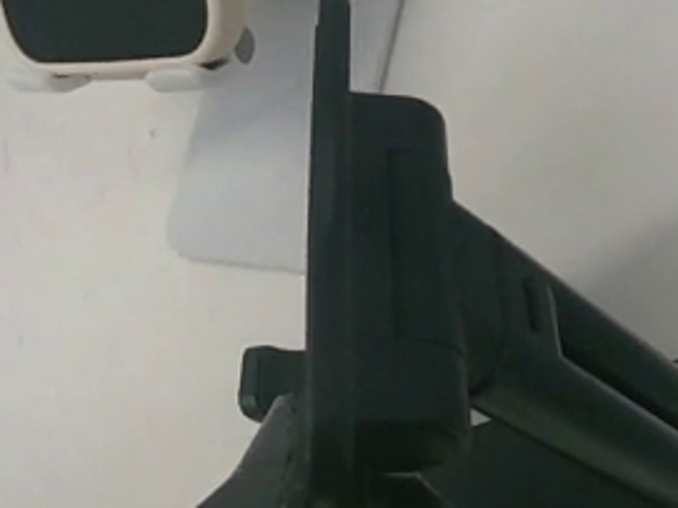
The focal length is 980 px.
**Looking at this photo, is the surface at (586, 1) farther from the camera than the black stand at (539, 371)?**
yes

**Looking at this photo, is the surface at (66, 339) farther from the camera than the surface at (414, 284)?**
yes

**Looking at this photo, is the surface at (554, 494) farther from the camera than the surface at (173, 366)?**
no

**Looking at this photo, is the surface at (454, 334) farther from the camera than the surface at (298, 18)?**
no

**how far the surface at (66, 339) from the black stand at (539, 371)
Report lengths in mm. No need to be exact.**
around 241 mm

